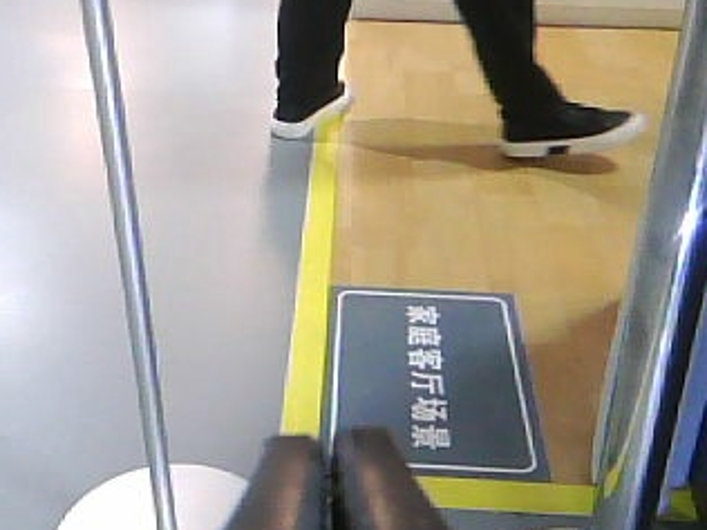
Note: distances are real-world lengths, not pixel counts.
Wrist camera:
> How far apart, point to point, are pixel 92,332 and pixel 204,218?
0.40 meters
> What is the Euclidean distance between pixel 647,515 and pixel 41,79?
1.88 meters
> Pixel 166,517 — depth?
1.23 meters
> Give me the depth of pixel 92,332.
1.69 meters
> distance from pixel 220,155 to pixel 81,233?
0.41 meters
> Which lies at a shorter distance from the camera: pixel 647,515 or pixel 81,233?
pixel 647,515
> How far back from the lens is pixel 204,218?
2.03 meters
